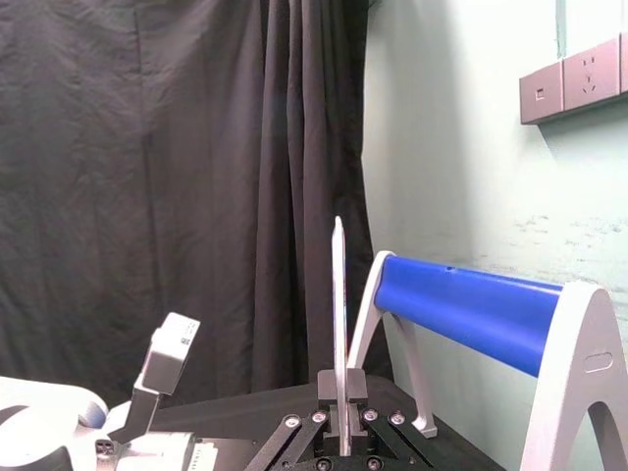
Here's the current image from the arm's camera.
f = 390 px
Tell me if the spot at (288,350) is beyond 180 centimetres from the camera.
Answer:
No.
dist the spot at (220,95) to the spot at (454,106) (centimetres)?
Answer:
roughly 67.6 centimetres
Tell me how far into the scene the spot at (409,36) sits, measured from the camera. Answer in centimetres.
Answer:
Somewhere near 107.4 centimetres.
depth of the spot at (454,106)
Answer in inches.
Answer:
Its depth is about 36.1 inches.
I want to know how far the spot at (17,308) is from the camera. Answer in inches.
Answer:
Roughly 46.6 inches.
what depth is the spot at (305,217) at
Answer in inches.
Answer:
Its depth is about 36.1 inches.
